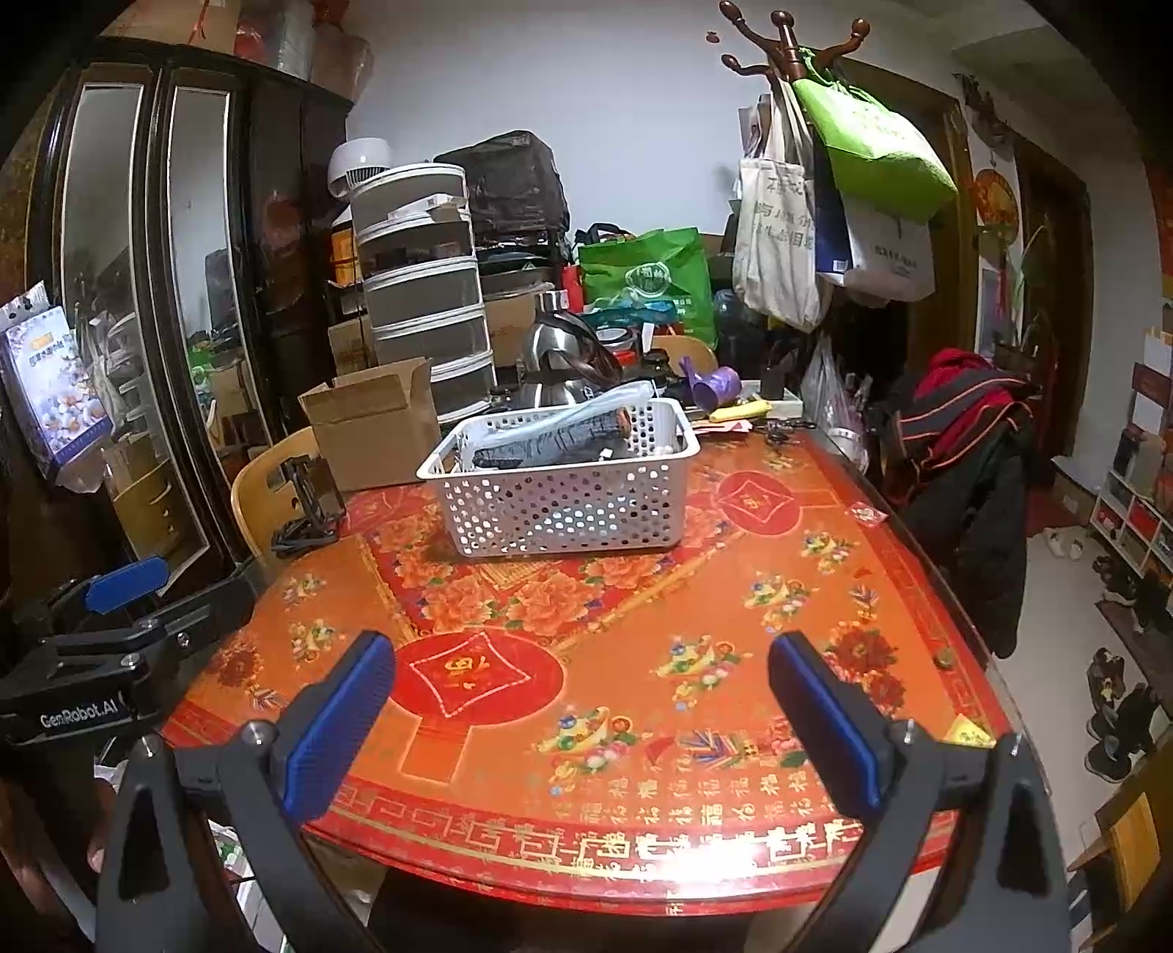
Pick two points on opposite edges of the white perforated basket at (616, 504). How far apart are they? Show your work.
Actual span ~ 26.8 cm
Opposite edges: (434, 489), (687, 470)
Apparent span = sqrt((687 - 434)**2 + (489 - 470)**2) = 254 px
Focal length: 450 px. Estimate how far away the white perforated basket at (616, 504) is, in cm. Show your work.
Depth = focal length * actual span / apparent span = 450 * 26.8 / 254 = 47.5 cm
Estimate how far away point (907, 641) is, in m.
0.327
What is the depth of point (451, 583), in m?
0.499
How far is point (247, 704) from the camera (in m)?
0.338
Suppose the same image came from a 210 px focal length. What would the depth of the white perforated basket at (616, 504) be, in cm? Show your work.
Depth = focal length * actual span / apparent span = 210 * 26.8 / 254 = 22.2 cm
